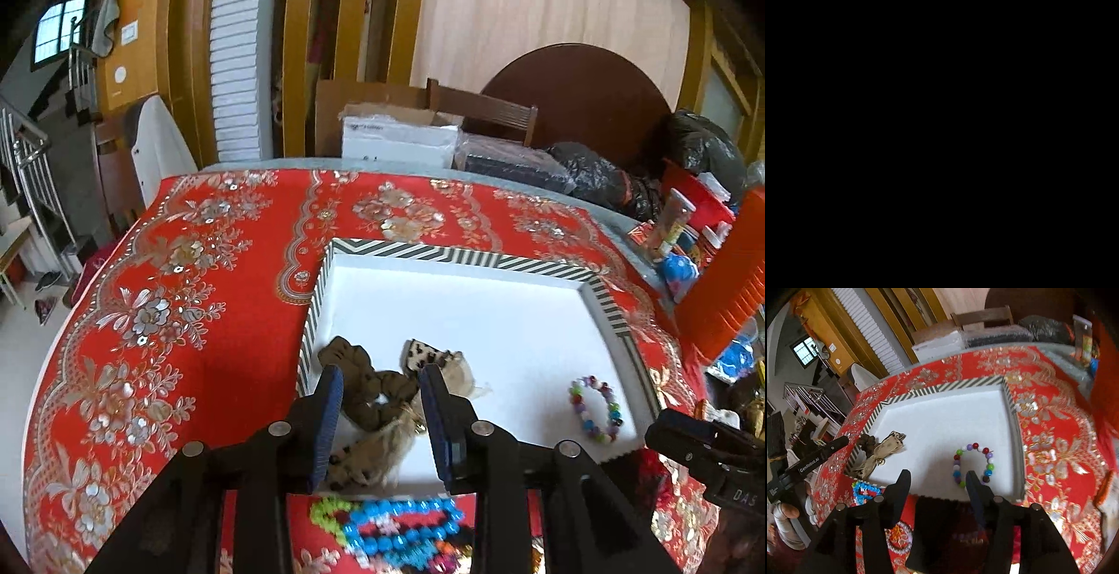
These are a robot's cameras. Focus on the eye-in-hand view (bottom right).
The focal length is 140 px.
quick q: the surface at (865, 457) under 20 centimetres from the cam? No
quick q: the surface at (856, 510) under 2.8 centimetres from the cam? No
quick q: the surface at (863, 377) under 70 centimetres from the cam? No
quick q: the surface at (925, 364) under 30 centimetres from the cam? No
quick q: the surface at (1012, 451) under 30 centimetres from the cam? Yes
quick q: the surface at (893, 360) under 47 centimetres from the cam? No
